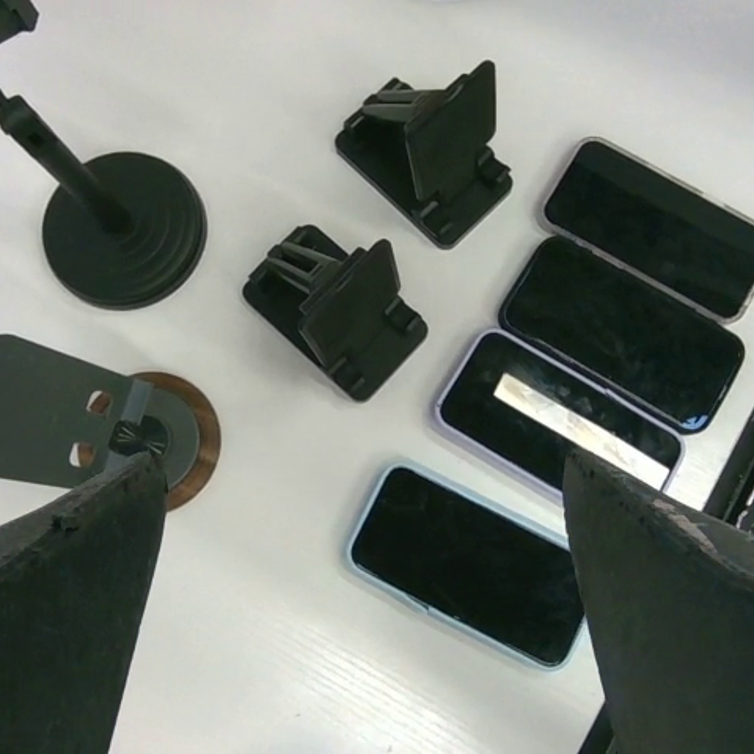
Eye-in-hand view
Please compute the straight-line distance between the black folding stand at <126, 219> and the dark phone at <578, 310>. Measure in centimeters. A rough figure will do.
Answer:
That's roughly 31 cm.
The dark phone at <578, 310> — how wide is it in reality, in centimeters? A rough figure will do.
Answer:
Best guess: 7 cm.
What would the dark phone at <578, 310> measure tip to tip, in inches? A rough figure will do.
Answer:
It's 6 in long.
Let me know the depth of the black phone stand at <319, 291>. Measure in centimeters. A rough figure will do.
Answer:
37 cm.
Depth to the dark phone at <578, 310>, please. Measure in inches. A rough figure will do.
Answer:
Around 18 in.
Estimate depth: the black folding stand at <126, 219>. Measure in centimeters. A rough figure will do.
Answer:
The black folding stand at <126, 219> sits about 46 cm away.
